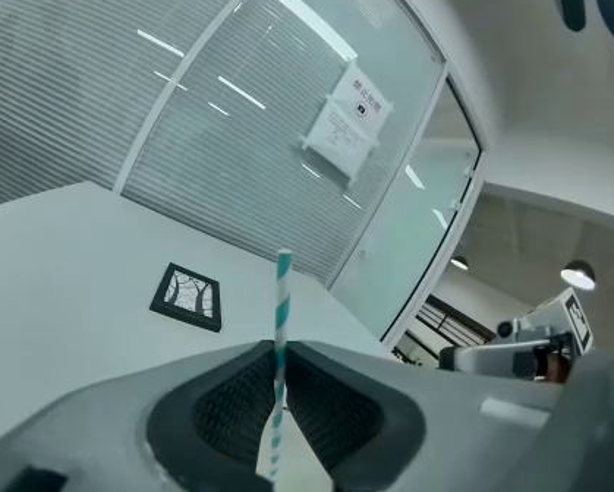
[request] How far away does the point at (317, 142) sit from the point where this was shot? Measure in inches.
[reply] Roughly 35.5 inches from the viewpoint.
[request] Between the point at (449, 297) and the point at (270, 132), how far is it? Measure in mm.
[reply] Close to 6902 millimeters.
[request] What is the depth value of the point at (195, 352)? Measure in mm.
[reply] Around 260 millimeters.
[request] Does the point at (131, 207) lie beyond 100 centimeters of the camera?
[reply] no
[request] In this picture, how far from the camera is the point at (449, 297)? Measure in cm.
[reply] About 588.2 centimeters.
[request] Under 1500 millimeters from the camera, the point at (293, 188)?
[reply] yes
